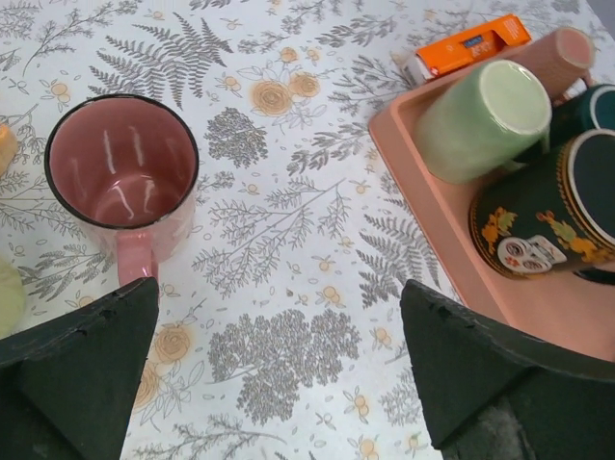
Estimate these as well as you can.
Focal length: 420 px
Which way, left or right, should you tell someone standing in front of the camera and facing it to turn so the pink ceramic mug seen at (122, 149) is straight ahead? right
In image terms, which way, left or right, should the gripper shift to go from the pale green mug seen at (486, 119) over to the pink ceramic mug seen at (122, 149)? left
